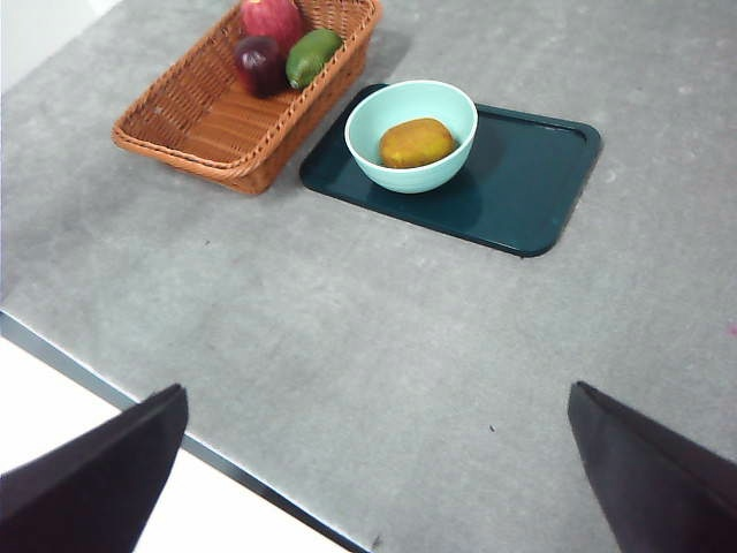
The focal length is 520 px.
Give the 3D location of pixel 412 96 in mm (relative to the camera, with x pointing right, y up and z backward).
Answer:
(34, 173, -503)

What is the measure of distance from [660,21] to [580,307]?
0.384 meters

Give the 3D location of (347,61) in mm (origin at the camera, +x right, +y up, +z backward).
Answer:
(-32, 226, -551)

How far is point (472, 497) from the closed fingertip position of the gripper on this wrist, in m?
0.256

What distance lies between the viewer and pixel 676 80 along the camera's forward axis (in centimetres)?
52.2

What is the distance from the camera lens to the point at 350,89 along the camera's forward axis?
0.609 m

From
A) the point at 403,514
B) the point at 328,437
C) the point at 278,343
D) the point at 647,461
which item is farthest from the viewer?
the point at 278,343

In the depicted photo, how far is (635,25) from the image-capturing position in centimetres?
57.9

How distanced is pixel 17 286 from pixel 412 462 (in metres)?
0.435

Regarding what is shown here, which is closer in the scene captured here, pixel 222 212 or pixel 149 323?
pixel 149 323

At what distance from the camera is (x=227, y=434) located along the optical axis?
39.6 centimetres

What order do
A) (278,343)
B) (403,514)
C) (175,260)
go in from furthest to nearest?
(175,260), (278,343), (403,514)

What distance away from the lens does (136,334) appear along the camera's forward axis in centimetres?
46.4

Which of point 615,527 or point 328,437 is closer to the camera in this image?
point 615,527

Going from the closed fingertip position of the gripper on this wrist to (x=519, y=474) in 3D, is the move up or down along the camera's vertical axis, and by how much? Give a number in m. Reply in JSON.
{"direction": "down", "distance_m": 0.102}

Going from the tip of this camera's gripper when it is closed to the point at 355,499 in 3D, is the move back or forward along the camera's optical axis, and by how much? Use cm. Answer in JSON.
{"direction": "forward", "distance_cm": 23.1}

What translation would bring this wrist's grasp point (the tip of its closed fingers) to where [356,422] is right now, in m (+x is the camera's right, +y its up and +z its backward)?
(-0.017, -0.079, -0.261)

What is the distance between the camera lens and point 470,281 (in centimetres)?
43.5

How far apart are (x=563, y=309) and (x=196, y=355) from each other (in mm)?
303

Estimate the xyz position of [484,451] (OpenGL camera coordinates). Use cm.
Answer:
(7.3, -12.1, -35.8)

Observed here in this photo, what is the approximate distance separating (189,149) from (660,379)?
0.512 m

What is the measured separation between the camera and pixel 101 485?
0.298ft

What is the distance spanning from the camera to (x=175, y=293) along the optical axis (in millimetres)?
483

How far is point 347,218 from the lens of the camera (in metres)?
0.499

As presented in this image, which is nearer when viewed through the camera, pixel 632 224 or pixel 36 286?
pixel 632 224

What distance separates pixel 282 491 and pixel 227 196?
12.11 inches

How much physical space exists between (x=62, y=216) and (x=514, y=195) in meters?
0.479
